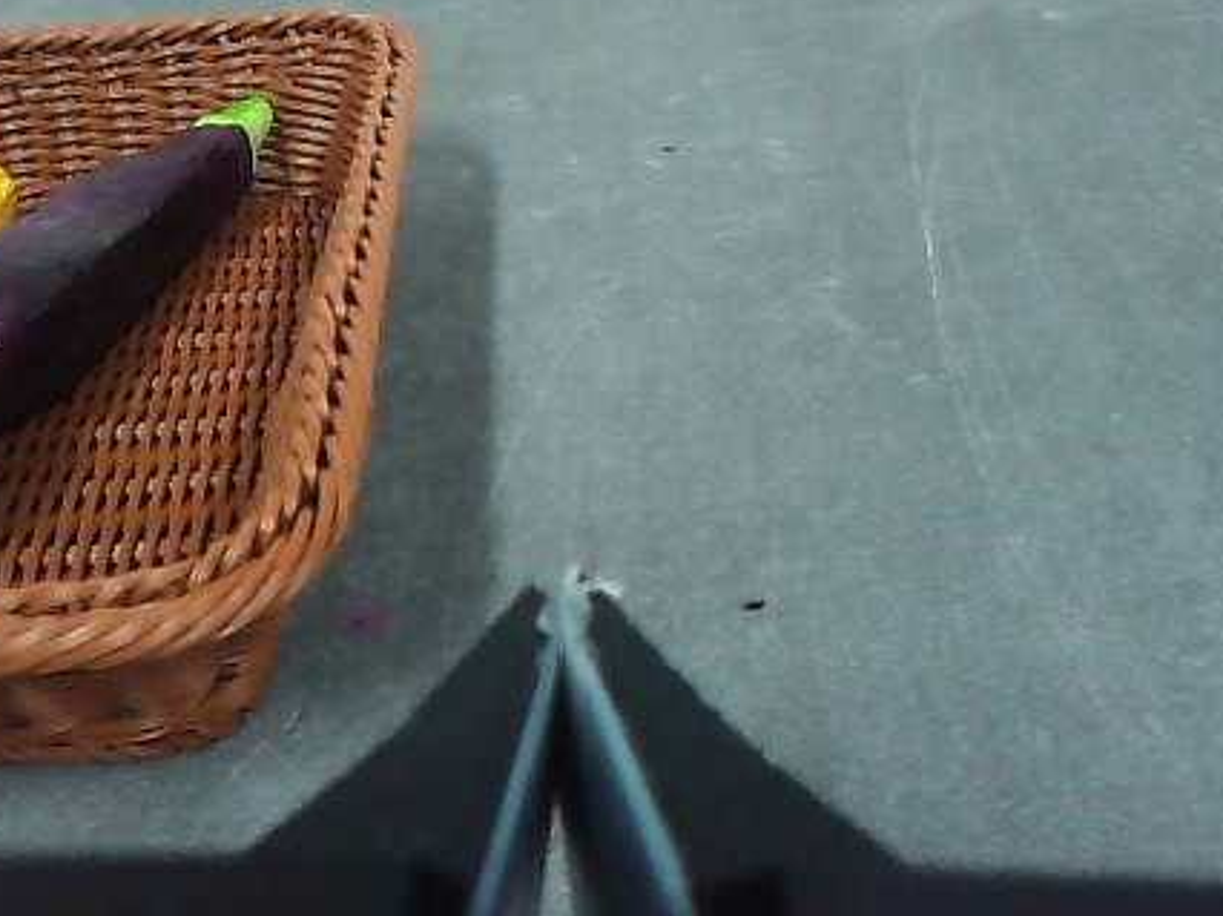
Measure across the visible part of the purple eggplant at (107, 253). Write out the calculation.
Physical span ≈ 4.0 cm
Endpoints: (63, 188), (144, 309)
Span in pixels = √((144 − 63)² + (309 − 188)²) = 146 px
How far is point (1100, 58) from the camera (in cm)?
53.9
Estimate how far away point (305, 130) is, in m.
0.439
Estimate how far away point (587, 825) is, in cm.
10.8
